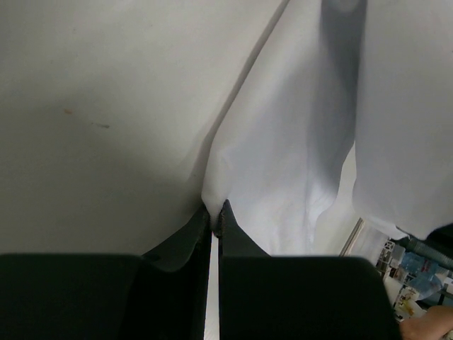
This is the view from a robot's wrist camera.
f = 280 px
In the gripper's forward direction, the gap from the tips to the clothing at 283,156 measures 1.5 in.
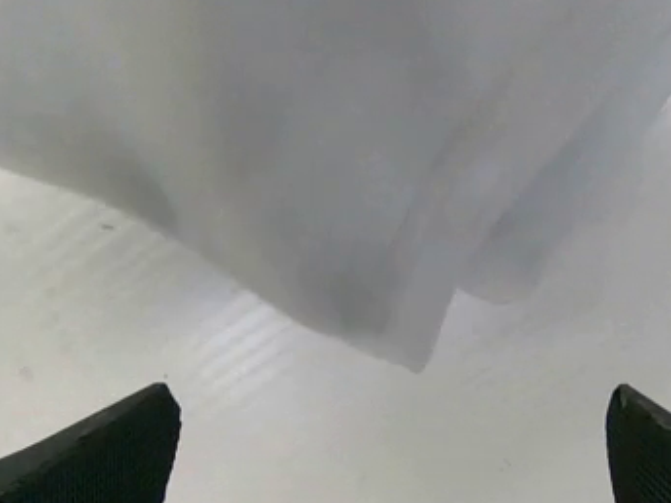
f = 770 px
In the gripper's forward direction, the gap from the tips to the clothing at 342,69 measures 2.7 in.
